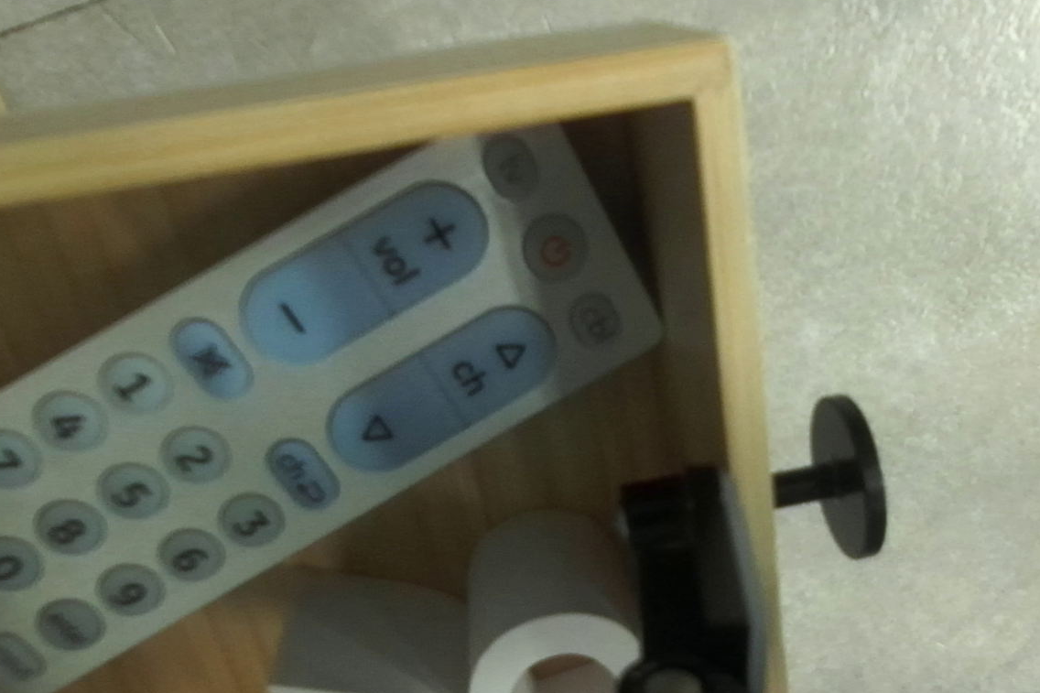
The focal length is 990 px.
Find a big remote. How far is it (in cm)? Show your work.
Location: (440, 299)
Endpoints: (132, 314), (276, 562)
Size in the image = √((276 - 132)² + (562 - 314)²) = 287 px
Physical size ≈ 4.8 cm
Depth = focal length × physical size / size in the image = 990 × 4.8 / 287 = 16.6 cm
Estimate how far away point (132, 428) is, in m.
0.163
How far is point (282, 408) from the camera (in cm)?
16.6
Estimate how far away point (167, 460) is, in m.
0.166
